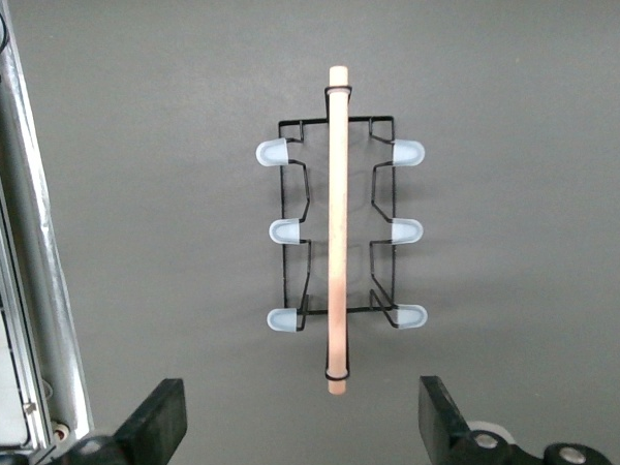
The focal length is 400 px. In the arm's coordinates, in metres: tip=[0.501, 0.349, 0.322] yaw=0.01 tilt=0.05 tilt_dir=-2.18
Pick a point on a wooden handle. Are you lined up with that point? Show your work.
Wooden handle: at (338, 100)
Spot straight below the gripper: (327, 270)
Gap right in the image ≈ 0.017 m
Gap up in the image ≈ 0.154 m
Image right, in the arm's axes = (cos(yaw), sin(yaw)) = (cos(0.01), sin(0.01)) = (1.000, 0.010)
Image up, in the arm's axes = (-sin(yaw), cos(yaw)) = (-0.010, 1.000)
Move = gap right * image right + gap up * image up = 0.017 * (1.000, 0.010) + 0.154 * (-0.010, 1.000) = (0.015, 0.154) m
Goal = tip + move = (0.501, 0.349) + (0.015, 0.154) = (0.516, 0.503) m
Distance to move = sqrt(0.015^2 + 0.154^2) = 0.155 m
Lined up (within 0.02 m)? 0.155 >= 0.02, so no
